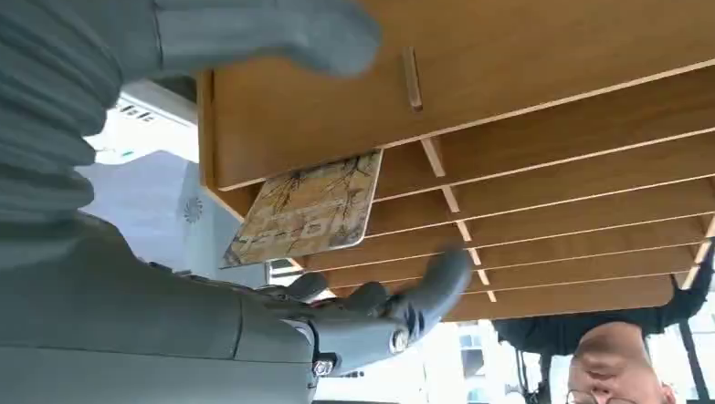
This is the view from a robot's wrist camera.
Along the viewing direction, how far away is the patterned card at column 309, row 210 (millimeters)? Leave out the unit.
142
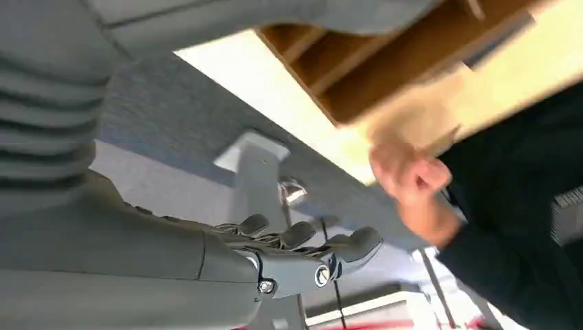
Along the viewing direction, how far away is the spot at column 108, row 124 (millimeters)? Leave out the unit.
1345
